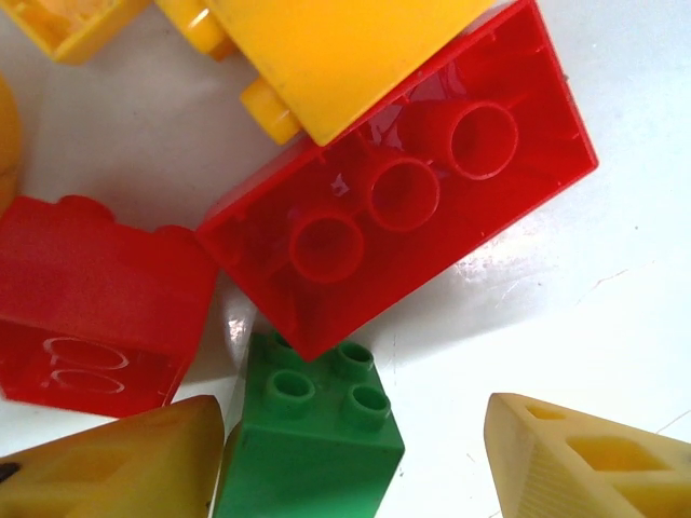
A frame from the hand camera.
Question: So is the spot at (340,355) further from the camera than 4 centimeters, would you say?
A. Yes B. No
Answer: A.

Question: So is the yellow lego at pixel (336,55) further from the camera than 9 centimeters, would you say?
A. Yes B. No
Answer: B.

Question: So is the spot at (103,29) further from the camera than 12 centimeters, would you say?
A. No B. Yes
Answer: A.

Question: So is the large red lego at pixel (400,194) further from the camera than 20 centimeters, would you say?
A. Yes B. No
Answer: B.

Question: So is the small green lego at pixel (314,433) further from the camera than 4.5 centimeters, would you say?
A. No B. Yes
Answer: B.

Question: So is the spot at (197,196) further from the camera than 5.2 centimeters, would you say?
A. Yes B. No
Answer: A.

